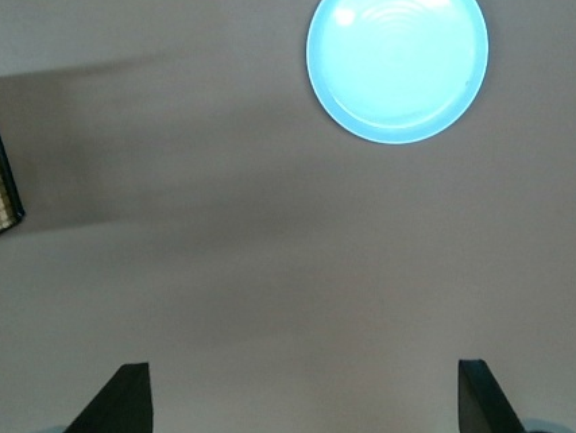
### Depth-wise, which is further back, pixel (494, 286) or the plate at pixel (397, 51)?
pixel (494, 286)

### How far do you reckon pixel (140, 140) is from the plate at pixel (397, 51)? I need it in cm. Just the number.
29.1

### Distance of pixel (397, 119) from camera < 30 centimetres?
No.

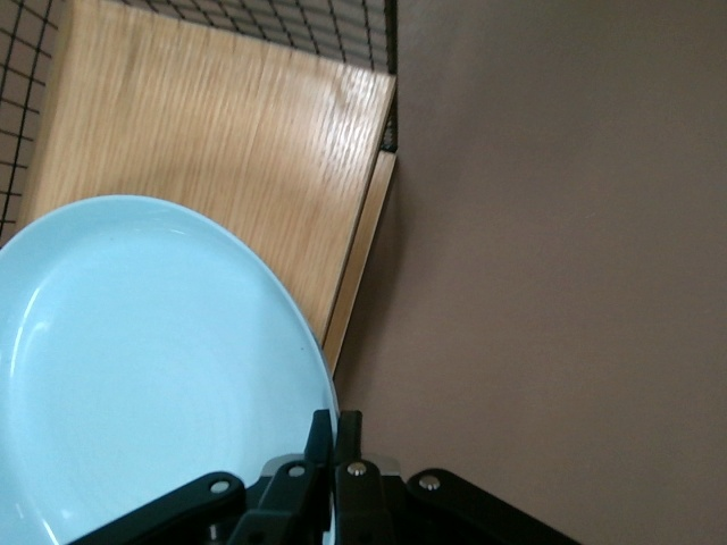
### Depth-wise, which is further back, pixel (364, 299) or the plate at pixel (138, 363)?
pixel (364, 299)

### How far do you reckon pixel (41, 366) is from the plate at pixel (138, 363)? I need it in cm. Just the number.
4.5

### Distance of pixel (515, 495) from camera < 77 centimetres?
Yes.

